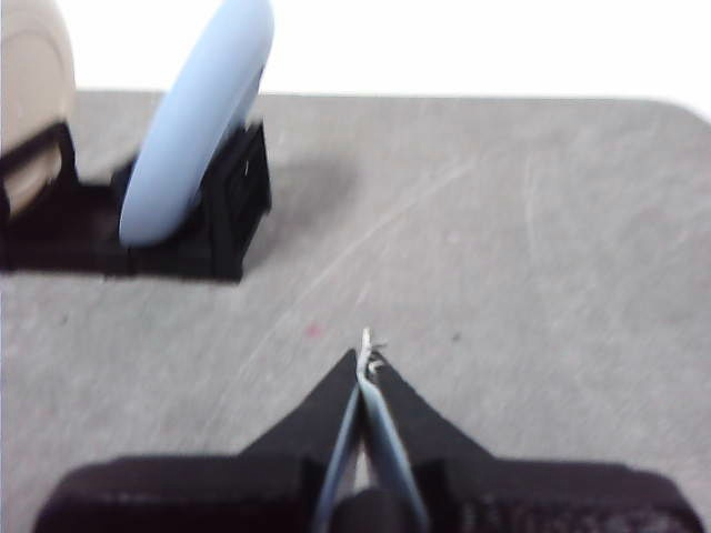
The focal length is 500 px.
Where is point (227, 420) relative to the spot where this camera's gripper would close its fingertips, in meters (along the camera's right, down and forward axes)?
(-0.070, 0.054, 0.125)

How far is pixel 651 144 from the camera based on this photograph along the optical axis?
1.895 feet

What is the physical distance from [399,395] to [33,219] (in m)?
0.40

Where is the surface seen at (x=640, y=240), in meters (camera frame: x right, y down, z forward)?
(0.222, -0.020, 0.406)

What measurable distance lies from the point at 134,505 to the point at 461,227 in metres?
0.39

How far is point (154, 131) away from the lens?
0.846ft

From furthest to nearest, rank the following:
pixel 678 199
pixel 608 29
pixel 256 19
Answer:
pixel 608 29 → pixel 678 199 → pixel 256 19

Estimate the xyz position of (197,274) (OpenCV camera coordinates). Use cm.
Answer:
(-11.8, 0.7, 35.5)

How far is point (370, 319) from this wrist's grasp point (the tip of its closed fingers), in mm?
191

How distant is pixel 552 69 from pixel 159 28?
553 millimetres

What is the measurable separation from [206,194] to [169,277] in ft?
0.25

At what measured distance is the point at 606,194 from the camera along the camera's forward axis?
473 millimetres

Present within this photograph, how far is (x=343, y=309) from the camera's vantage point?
33.3 centimetres

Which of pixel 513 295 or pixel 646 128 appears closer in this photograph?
pixel 513 295

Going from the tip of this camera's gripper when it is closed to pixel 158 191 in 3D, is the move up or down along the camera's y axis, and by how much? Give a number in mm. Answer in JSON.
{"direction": "up", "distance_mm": 67}

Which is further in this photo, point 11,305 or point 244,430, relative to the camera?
point 11,305

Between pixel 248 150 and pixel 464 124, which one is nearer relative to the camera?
pixel 248 150

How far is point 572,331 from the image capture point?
0.32m

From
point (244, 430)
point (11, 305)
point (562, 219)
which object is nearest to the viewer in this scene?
point (244, 430)

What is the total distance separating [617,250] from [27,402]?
0.41 meters

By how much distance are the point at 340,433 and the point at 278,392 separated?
195 mm

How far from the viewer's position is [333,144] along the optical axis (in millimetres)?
572

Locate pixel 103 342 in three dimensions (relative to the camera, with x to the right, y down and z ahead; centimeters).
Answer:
(-15.8, 4.7, 30.5)

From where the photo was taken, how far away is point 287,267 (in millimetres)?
374

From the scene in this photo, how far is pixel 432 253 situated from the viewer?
39.0 centimetres

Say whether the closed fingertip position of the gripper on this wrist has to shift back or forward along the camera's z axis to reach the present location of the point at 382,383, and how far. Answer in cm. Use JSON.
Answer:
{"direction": "back", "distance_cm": 2.7}

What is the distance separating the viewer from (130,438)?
0.25 meters
